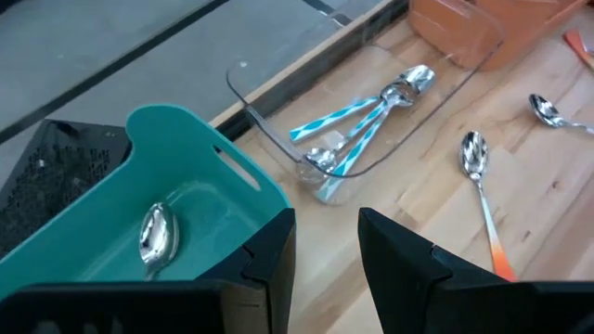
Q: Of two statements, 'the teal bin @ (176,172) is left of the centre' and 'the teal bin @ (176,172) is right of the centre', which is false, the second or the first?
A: The second.
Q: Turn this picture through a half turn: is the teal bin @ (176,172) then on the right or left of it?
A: Right.
